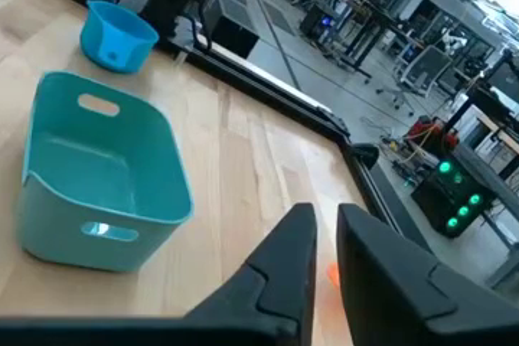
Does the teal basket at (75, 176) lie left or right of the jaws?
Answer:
left
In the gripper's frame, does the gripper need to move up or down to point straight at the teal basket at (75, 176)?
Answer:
down
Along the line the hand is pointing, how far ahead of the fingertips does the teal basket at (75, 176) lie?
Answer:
23.5 centimeters
